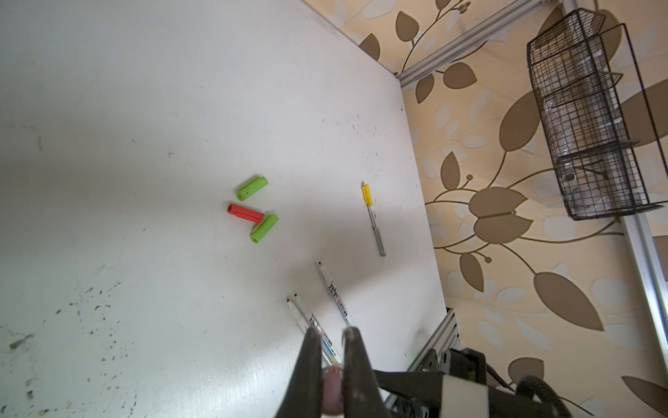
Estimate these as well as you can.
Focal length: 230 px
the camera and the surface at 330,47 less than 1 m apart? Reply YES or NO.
YES
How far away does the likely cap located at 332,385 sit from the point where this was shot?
Looks like 7.2 cm.
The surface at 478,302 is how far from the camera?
I'd estimate 67.2 cm.
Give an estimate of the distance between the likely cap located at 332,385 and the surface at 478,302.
Roughly 76.1 cm.
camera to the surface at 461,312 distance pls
Depth: 70.1 cm.
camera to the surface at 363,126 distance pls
Its depth is about 51.4 cm.
